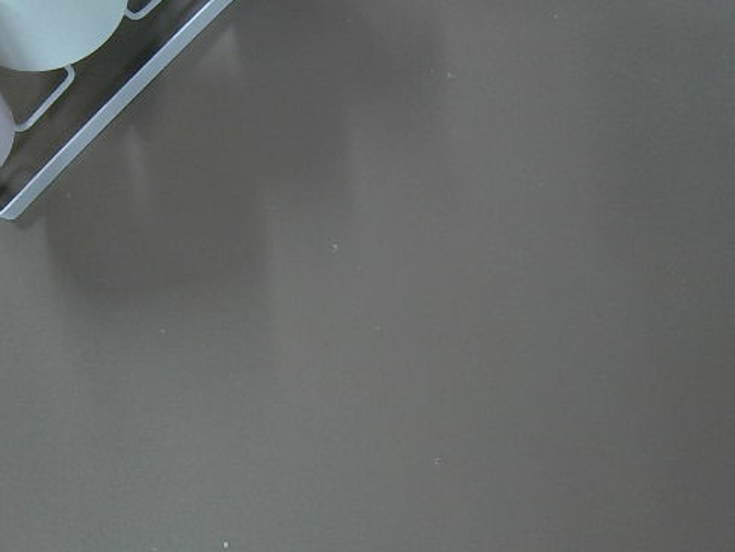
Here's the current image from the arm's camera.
Give the pixel coordinates of a cup rack.
(145, 74)
Taking depth into account, what's the distance between the spot at pixel (224, 359) and the spot at pixel (91, 501) (metres)?
approximately 0.103 metres
Estimate the camera's range to the spot at pixel (159, 96). (Unit: metres)
approximately 0.387 metres
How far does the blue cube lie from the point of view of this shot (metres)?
not in view
